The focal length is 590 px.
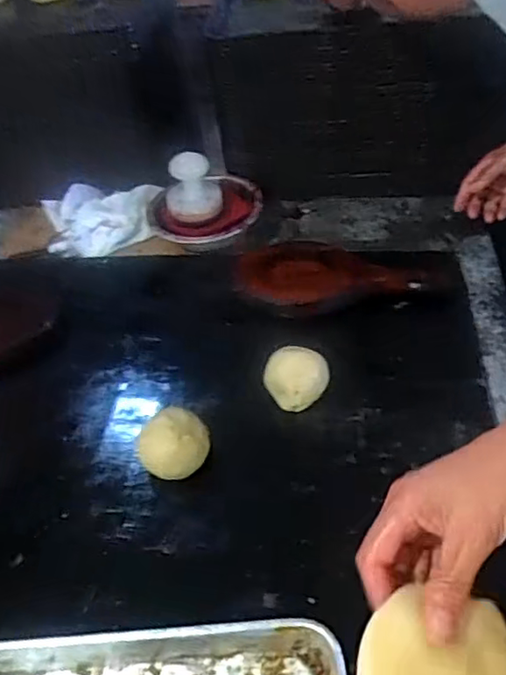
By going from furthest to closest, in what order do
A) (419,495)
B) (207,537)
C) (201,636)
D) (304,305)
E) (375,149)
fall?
(375,149), (304,305), (207,537), (201,636), (419,495)

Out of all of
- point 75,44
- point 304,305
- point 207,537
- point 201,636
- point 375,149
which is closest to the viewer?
point 201,636

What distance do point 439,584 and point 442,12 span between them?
2.044 feet

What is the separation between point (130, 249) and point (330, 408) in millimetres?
469

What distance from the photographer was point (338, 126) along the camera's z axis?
96.2 cm

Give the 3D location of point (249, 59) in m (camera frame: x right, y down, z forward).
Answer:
(-0.006, -0.407, 0.857)

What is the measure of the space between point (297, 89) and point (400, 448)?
566 millimetres

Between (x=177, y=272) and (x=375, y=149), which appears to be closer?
(x=177, y=272)

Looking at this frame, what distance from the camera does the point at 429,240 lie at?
913mm

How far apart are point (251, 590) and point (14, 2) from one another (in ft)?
3.436

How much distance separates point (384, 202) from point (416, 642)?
0.789m

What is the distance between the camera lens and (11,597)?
0.587 metres

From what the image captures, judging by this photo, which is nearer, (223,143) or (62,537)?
(62,537)

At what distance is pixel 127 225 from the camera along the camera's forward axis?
3.226 feet

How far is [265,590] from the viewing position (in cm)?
56.7

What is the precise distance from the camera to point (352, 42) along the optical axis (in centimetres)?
80.5

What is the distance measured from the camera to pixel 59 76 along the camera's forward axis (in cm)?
94.6

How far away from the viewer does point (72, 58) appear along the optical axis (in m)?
0.909

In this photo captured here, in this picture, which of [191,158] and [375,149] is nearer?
[191,158]

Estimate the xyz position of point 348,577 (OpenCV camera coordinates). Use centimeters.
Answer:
(9.0, 22.5, 56.6)

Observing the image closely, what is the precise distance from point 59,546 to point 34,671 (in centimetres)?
11.3

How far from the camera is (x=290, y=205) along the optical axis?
1028 millimetres

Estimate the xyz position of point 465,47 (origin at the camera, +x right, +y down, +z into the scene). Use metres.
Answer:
(0.289, -0.395, 0.786)
